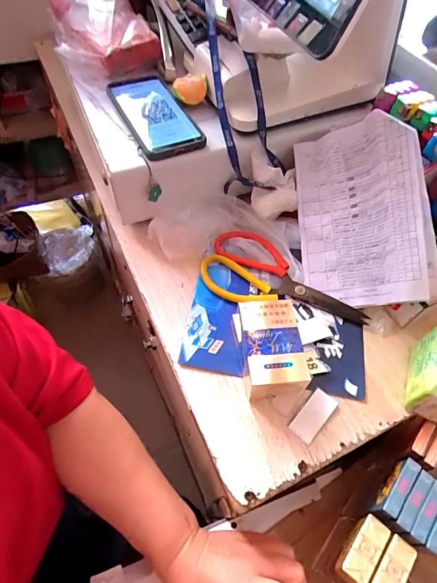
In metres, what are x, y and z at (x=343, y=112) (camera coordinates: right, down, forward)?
(0.163, -0.235, 0.470)

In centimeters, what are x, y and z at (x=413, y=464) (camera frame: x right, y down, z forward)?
(18.6, 16.5, 34.2)

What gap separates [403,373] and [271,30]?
0.379 metres

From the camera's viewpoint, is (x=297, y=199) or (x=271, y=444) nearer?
(x=271, y=444)

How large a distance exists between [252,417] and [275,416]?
23 millimetres

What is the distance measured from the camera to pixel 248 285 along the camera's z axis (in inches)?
17.07

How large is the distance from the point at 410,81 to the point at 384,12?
129 mm

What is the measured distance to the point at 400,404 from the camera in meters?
0.364

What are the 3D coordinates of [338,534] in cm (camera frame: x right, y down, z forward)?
(12.6, 25.5, 37.5)

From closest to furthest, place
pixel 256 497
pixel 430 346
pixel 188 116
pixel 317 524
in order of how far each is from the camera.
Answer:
pixel 256 497 → pixel 430 346 → pixel 317 524 → pixel 188 116

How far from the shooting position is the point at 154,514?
0.346 meters

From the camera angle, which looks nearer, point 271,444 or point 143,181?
point 271,444

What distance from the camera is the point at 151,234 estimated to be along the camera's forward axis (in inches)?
17.56

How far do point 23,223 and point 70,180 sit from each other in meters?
0.200

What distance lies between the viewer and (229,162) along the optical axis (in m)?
0.437

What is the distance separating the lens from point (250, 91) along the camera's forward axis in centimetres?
42.0

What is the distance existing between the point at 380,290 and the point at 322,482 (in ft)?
0.790

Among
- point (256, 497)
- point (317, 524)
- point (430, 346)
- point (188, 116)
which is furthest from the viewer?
point (188, 116)

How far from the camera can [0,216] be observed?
1.091 meters

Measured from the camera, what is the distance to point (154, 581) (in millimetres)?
383

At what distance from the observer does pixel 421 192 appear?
368 millimetres

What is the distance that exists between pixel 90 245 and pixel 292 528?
993mm

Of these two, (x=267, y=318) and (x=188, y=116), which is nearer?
(x=267, y=318)
